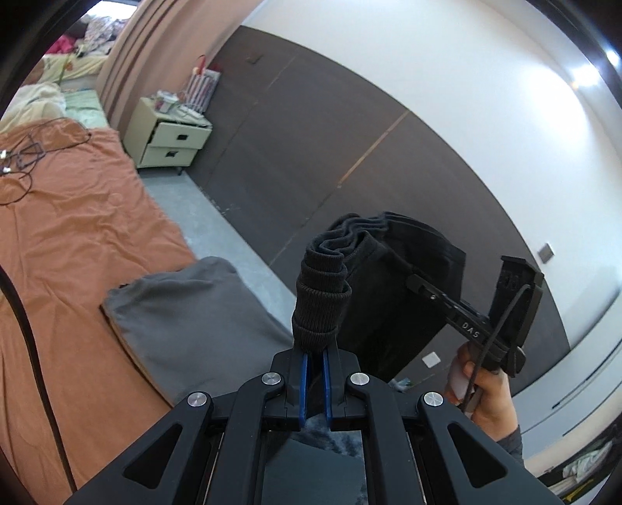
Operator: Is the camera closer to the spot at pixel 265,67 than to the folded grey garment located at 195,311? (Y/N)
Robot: N
